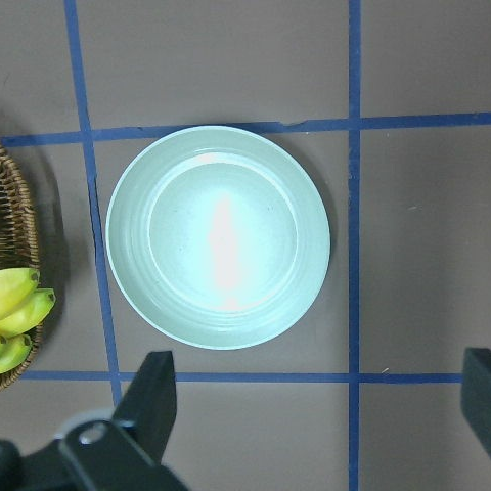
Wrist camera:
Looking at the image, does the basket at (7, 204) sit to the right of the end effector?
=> no
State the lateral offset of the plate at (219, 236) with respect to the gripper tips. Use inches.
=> left by 3.0 inches
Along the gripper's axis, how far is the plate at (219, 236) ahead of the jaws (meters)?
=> 0.276 meters
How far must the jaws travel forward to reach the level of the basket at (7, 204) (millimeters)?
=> 283 millimeters
